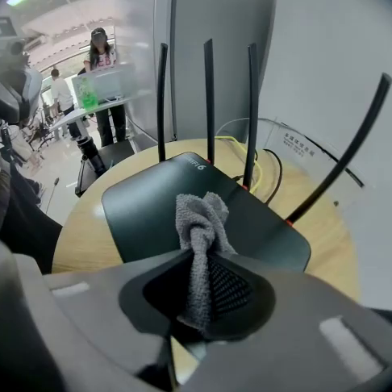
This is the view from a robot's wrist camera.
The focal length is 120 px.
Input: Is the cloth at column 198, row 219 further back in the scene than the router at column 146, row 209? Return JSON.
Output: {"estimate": false}
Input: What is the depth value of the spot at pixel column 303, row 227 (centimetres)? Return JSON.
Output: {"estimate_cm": 17.4}
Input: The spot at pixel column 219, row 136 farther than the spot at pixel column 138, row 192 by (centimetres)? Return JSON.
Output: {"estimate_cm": 37.5}
